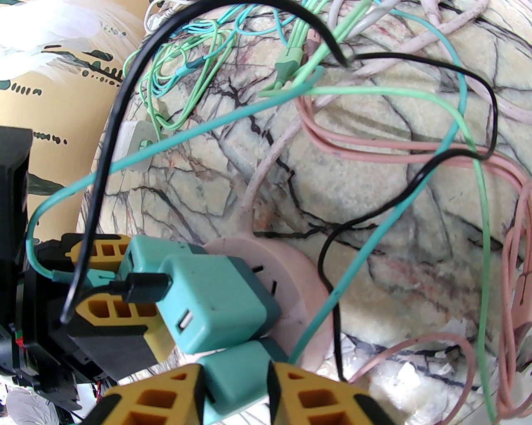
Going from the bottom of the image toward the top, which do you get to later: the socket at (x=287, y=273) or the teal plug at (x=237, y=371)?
the socket
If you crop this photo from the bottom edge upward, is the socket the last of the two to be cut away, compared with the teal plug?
yes
